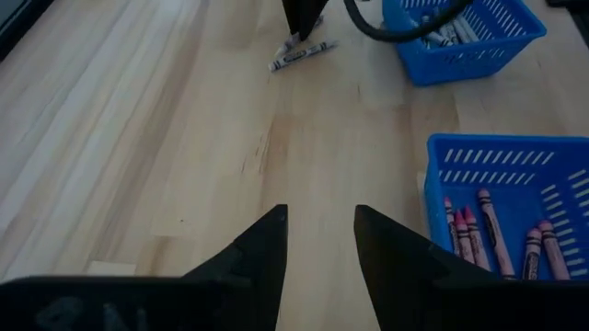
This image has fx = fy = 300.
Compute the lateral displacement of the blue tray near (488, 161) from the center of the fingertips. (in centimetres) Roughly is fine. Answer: Right: 14 centimetres.
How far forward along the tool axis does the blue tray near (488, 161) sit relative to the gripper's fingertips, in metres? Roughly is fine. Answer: 0.12 metres.
